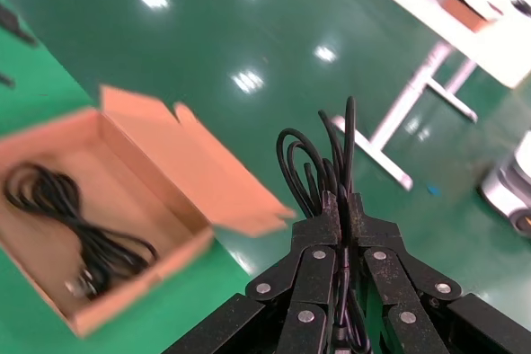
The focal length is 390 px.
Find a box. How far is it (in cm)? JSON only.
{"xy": [167, 185], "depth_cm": 51.8}
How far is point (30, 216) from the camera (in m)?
0.464
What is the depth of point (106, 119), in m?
0.525
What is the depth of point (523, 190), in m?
2.087
